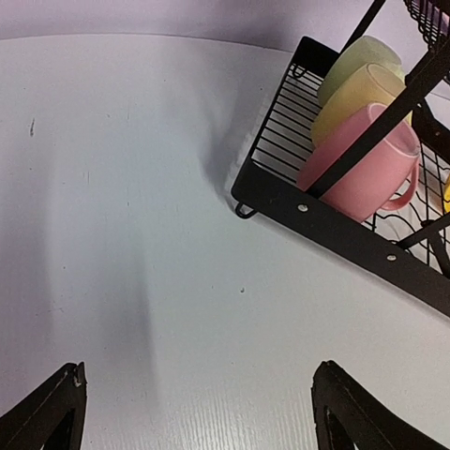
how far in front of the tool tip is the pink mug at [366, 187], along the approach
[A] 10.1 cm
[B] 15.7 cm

B

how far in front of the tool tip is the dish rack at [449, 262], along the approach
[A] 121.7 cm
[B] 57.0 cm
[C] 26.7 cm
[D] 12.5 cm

D

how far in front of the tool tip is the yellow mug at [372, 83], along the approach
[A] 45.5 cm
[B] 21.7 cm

B

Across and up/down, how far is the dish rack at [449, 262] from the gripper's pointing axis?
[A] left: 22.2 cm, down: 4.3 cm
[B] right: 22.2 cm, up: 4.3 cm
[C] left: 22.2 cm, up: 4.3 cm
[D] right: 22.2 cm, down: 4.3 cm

D

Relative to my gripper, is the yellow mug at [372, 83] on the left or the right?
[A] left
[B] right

B

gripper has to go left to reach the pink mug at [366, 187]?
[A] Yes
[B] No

B

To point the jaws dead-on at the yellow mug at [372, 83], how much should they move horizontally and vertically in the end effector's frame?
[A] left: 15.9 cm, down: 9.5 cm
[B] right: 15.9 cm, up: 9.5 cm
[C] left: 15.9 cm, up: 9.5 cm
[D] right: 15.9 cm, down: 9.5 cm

B

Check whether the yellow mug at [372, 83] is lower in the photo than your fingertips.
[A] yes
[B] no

B

